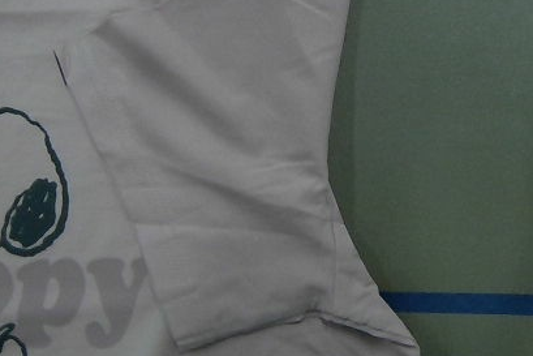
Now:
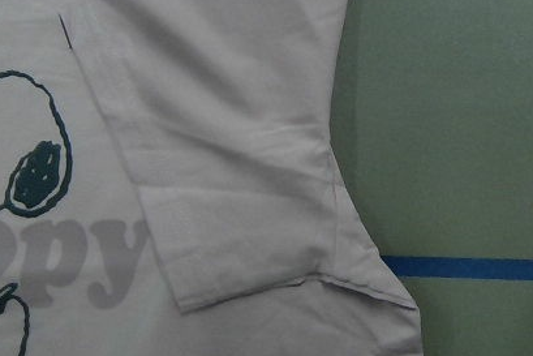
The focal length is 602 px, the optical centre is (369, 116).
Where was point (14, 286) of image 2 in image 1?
[12, 326]
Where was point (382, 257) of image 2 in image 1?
[381, 294]
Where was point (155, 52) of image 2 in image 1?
[151, 88]
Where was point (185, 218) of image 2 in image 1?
[183, 256]
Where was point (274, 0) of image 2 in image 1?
[270, 35]
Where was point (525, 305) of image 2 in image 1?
[525, 341]
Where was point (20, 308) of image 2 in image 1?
[17, 348]
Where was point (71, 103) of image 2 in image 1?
[66, 140]
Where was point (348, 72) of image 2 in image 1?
[345, 107]
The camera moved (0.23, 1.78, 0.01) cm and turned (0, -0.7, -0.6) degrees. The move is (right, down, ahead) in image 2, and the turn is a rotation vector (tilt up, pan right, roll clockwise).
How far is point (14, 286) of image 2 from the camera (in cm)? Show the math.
Same point in image 1: (12, 326)
Lens distortion: small
Corrected for the turn = (12, 326) rotated by (0, 0.7, 0.6) degrees = (20, 321)
Parallax in y = 321 - 286 = 35 px
Pixels from centre = 321 - 116 = 205 px
Depth = (focal length * move down - pixels from centre * move ahead) / parallax = (602 * 1.78 - 205 * 0.01) / 35 = (1071.56 - 2.05) / 35 = 1069.51 / 35 = 30.6 cm
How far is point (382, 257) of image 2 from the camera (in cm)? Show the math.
Same point in image 1: (381, 294)
Lens distortion: small
Corrected for the turn = (381, 294) rotated by (0, 0.7, 0.6) degrees = (386, 294)
Parallax in y = 294 - 257 = 37 px
Pixels from centre = 294 - 116 = 178 px
Depth = (focal length * move down - pixels from centre * move ahead) / parallax = (602 * 1.78 - 178 * 0.01) / 37 = (1071.56 - 1.78) / 37 = 1069.78 / 37 = 28.9 cm
